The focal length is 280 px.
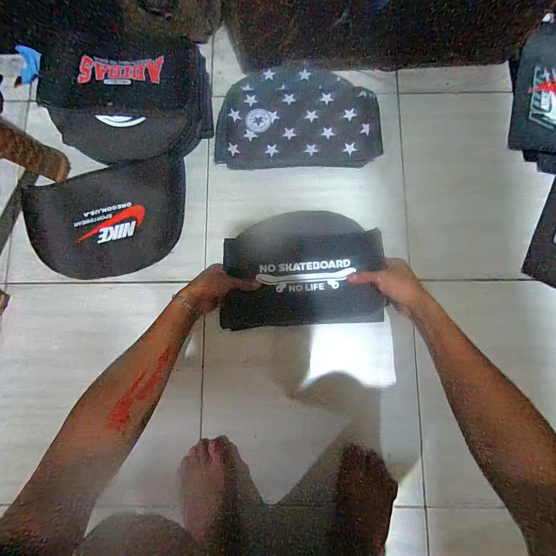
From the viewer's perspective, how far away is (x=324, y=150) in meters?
0.53

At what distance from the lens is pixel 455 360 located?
354mm

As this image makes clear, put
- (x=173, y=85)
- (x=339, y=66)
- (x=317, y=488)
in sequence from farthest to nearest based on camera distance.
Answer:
(x=339, y=66)
(x=173, y=85)
(x=317, y=488)

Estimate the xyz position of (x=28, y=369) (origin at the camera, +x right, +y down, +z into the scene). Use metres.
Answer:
(-0.466, 0.170, 0.518)

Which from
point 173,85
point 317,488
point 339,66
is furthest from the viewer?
point 339,66

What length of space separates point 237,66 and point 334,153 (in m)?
0.30

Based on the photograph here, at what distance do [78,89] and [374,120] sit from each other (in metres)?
0.56

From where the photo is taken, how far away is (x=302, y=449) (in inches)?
19.90

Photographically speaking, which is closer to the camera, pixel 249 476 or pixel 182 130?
pixel 249 476

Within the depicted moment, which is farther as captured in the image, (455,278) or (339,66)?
(339,66)

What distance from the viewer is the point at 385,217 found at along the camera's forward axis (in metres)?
0.56

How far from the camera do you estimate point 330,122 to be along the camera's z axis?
535 mm

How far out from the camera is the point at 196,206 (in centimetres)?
56.1

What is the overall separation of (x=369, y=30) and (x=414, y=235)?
419 mm

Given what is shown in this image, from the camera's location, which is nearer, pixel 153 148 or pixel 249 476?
pixel 249 476

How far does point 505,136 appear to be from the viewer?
1.837 feet

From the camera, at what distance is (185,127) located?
0.56 m

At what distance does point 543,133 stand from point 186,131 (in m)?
0.72

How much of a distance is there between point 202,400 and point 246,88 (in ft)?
2.04

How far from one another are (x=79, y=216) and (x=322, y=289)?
48.2 cm

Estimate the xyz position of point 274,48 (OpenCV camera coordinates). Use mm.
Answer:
(-6, -471, 571)

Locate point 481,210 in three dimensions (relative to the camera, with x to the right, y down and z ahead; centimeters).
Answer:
(38.6, -12.8, 52.7)

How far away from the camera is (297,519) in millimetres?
464
